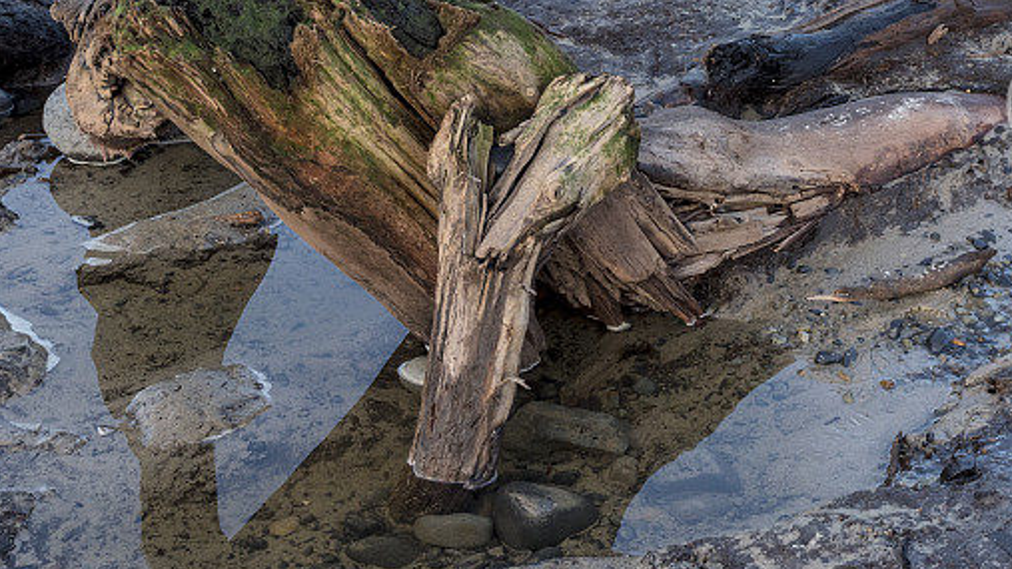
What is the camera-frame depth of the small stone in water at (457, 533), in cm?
339.6
